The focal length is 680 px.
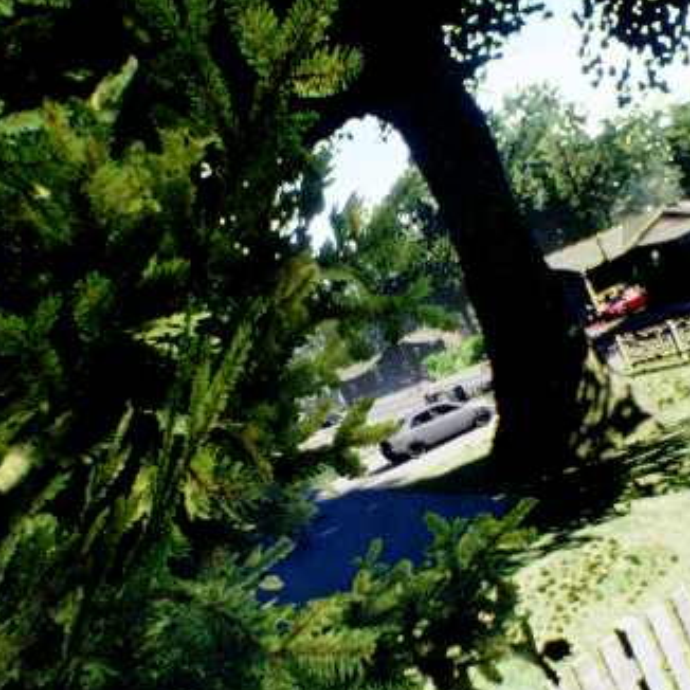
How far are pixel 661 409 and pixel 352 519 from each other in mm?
8900

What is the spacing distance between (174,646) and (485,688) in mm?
6646

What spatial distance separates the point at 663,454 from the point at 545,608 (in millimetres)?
5757

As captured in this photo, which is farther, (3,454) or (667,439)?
(667,439)

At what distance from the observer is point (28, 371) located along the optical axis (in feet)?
7.57

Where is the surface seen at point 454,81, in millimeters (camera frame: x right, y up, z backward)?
(2407, 5677, -15659)

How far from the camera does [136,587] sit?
4.87 ft

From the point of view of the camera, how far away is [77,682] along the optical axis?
157 cm

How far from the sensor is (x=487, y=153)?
1548cm

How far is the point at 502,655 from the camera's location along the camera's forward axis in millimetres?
2934

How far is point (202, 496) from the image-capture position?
1.23 metres

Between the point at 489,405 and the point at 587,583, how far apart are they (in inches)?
718

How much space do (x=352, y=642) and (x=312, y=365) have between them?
2.17 metres

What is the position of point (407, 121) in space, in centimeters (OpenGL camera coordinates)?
(144, 499, -1617)

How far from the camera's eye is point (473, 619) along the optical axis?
3.05m

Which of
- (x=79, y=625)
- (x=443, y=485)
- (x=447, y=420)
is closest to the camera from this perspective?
(x=79, y=625)

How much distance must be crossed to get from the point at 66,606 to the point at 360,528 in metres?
16.6

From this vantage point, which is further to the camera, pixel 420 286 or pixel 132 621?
pixel 420 286

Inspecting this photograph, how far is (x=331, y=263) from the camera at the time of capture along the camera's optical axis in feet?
7.80

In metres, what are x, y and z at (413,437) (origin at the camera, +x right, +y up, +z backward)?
(2.66, -3.60, -25.78)

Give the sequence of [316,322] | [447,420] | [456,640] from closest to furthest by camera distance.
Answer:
1. [456,640]
2. [316,322]
3. [447,420]

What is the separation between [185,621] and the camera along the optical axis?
214 cm

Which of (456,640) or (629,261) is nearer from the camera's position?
(456,640)
